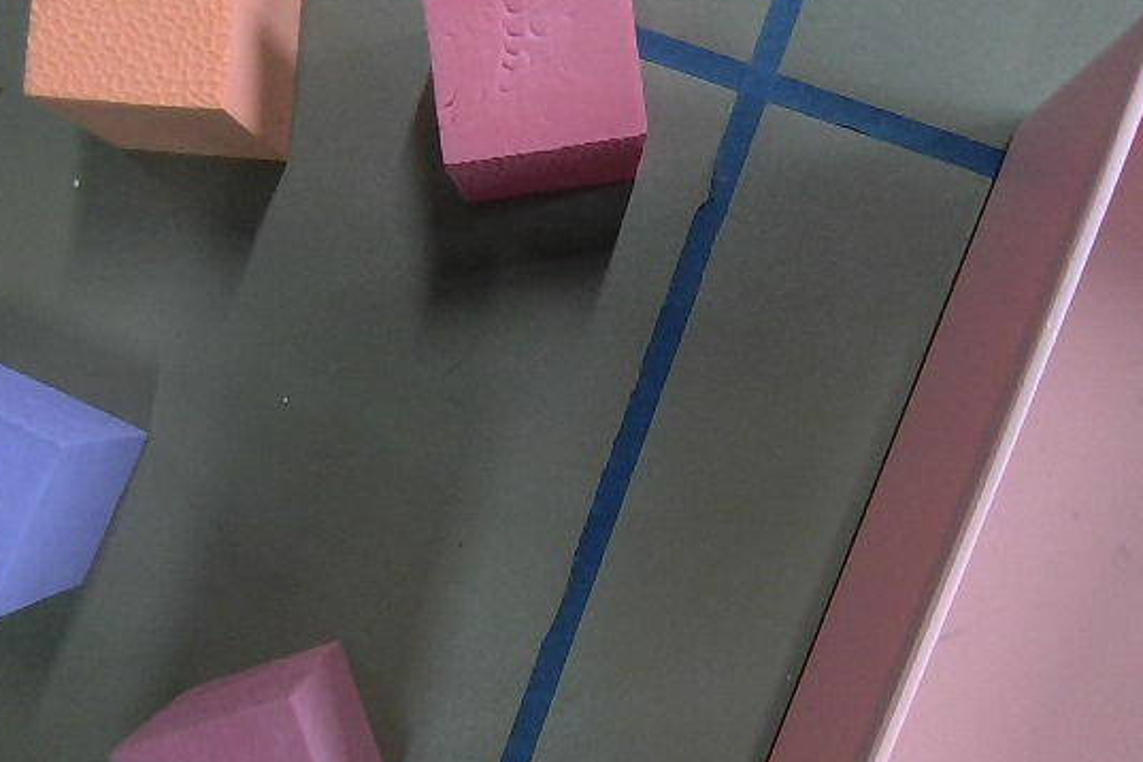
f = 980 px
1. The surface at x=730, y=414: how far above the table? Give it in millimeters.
0
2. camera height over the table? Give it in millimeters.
344
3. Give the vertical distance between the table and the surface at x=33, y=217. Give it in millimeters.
0
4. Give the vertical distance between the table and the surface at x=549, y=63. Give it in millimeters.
57
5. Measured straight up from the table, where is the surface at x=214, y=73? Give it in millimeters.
60
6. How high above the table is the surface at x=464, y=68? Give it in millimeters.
57
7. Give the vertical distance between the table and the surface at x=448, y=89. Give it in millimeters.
57
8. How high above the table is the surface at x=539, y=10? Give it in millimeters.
57
